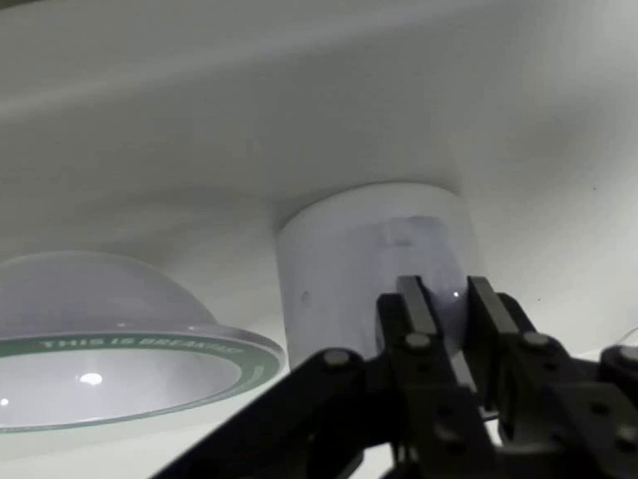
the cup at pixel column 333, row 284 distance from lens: 7.2 in.
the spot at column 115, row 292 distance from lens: 7.8 in.
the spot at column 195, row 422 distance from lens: 24.7 in.
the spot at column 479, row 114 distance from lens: 6.7 in.
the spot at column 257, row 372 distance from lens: 9.4 in.
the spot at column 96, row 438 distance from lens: 24.9 in.
